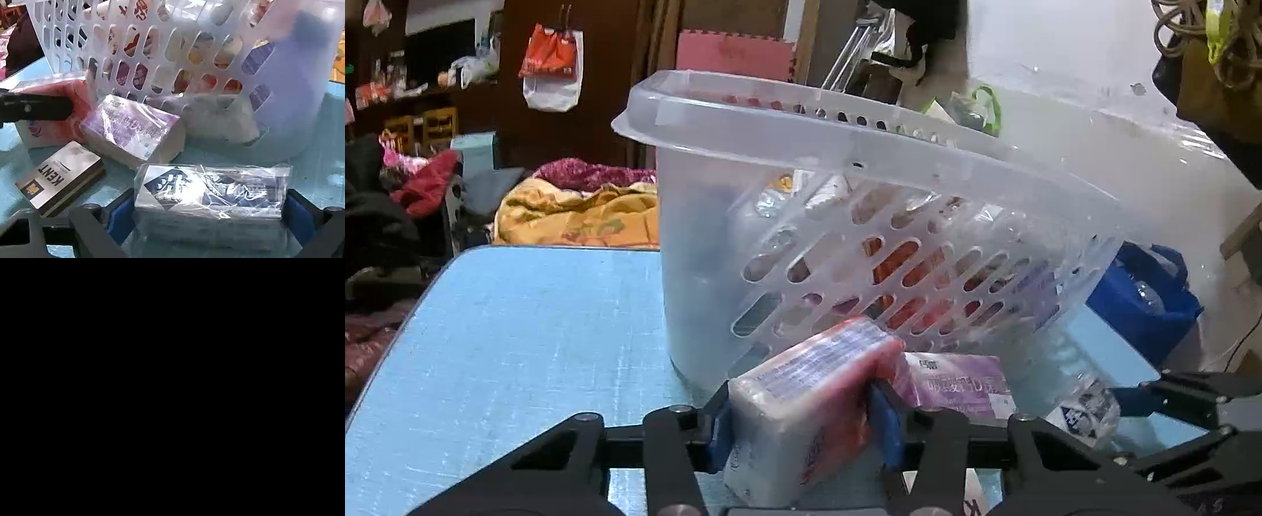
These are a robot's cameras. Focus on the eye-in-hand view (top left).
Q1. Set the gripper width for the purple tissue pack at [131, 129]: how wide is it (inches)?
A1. 1.7 in.

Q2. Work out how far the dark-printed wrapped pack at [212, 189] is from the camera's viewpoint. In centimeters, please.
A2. 11.7 cm.

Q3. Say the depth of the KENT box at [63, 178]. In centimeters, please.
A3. 16.5 cm.

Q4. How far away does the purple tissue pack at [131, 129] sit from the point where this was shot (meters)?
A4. 0.181 m.

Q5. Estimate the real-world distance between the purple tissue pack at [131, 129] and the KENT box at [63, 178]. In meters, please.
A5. 0.056 m.

